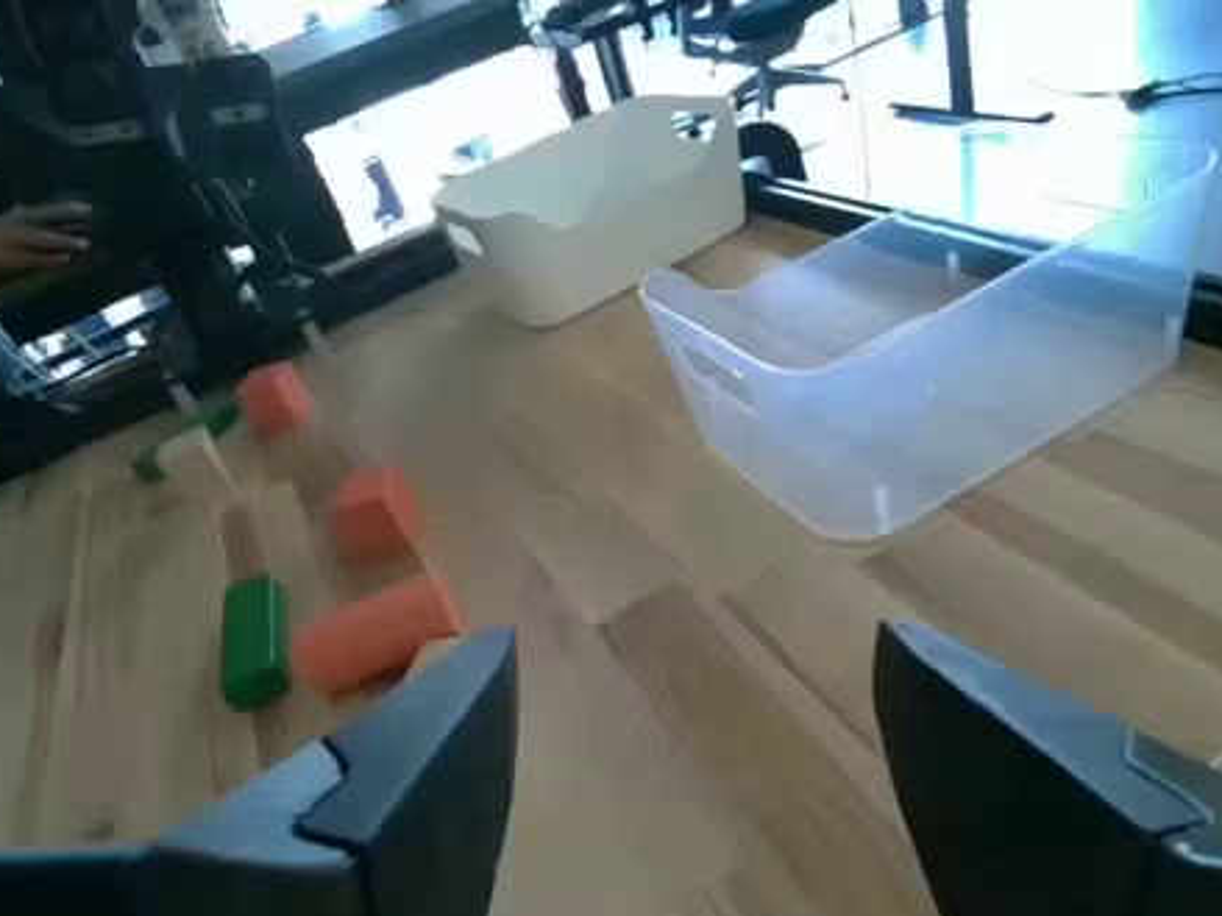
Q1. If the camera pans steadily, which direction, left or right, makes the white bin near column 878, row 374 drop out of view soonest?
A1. left

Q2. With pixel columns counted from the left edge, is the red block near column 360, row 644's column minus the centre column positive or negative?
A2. negative

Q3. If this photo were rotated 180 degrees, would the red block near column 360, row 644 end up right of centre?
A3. yes

